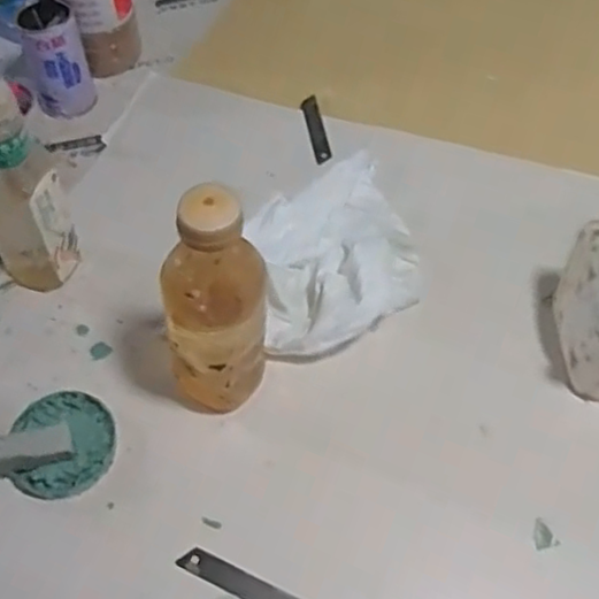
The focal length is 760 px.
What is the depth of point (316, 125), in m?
0.786
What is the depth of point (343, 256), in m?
0.630
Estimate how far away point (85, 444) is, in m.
0.578
